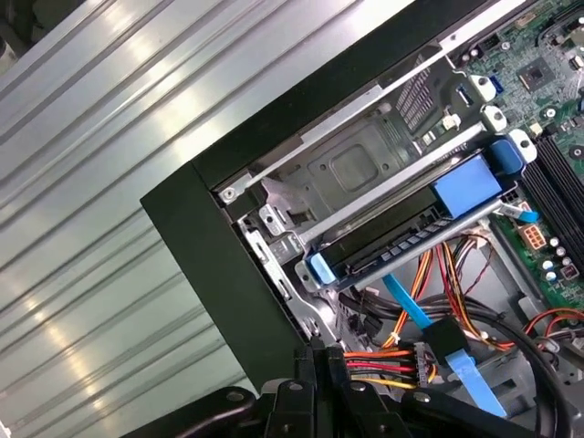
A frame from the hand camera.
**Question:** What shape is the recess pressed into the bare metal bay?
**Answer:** A rounded rectangle

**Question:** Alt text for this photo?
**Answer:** An open desktop computer case lies on a ribbed metallic surface, with a gripper at the bottom edge of the view.

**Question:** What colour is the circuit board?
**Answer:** The circuit board is green.

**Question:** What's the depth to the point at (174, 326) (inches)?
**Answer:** 14.8

